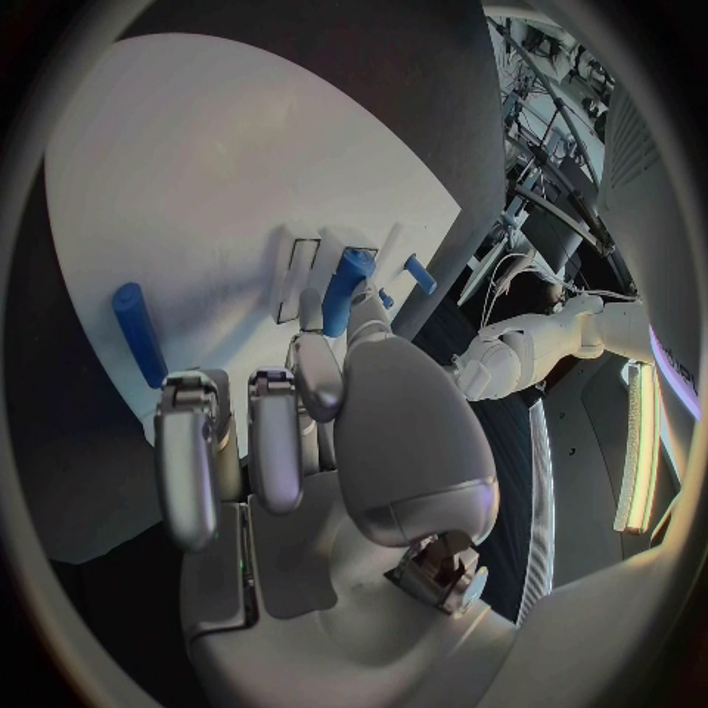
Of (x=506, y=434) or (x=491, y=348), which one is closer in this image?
(x=491, y=348)

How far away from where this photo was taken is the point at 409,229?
18.7 centimetres

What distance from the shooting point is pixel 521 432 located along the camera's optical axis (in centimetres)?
170.7

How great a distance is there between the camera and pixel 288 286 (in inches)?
4.60

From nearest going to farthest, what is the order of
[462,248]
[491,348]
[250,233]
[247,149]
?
[247,149]
[250,233]
[491,348]
[462,248]

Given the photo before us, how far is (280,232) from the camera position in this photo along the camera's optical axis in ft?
0.327

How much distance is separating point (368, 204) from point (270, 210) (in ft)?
0.244

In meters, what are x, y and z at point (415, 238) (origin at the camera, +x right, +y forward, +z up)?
(0.078, 0.209, 0.108)

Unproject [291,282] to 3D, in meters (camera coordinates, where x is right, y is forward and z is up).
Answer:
(-0.035, 0.116, 0.035)

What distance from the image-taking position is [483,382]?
27.7cm

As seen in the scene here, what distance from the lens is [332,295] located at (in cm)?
13.8

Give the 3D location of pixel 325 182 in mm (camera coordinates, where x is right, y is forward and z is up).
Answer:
(-13, 96, 78)

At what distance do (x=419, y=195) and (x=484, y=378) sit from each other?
0.243 meters

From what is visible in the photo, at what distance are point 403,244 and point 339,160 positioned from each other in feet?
0.398

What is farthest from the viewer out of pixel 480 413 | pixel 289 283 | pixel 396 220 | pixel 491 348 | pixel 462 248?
pixel 480 413

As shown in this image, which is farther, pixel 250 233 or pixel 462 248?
pixel 462 248

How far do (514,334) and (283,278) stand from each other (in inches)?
15.07

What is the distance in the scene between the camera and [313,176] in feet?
0.292

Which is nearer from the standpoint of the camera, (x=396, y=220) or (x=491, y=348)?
(x=396, y=220)

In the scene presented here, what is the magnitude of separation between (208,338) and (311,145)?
0.108 metres

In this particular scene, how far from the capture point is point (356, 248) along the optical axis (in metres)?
0.124

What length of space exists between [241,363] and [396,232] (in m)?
0.169

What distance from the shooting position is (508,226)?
923mm
